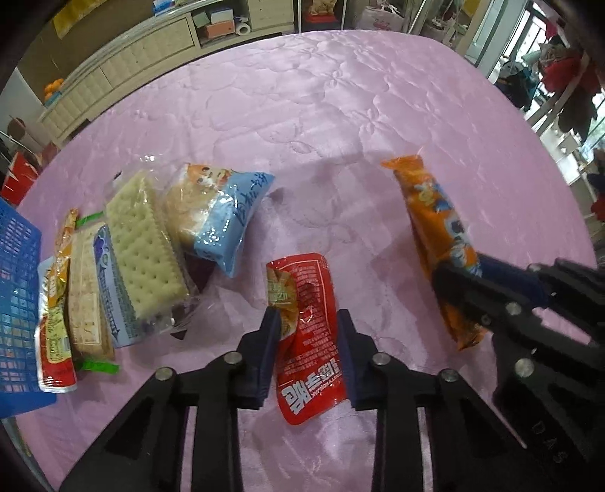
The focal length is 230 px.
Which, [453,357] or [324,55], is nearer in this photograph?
[453,357]

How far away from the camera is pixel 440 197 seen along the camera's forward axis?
8.8 centimetres

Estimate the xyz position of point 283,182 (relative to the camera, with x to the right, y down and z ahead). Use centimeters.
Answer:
(-1.4, -4.4, 13.9)

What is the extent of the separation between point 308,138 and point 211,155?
0.07 metres

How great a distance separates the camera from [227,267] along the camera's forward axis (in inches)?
4.40

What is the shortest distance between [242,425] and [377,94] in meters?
0.27

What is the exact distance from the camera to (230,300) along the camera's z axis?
0.12 meters

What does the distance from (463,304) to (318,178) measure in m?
0.11

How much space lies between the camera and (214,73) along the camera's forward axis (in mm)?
184

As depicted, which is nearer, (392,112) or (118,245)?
(118,245)

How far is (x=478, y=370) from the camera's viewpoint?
0.345 ft

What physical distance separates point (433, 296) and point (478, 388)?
7.7 centimetres

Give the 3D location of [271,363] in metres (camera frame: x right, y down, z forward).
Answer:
(-0.014, 0.043, 0.084)

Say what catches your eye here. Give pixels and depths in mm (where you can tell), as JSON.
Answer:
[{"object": "pink quilted bed cover", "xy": [303, 114], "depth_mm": 158}, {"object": "blue plastic basket", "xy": [17, 303]}, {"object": "red snack packet", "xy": [306, 333], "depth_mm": 106}, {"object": "light blue packet", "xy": [223, 220], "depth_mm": 109}]

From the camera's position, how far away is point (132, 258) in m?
0.09

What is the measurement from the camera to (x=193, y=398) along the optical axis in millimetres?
62

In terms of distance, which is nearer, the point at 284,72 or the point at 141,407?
the point at 141,407

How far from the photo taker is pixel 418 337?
113 millimetres
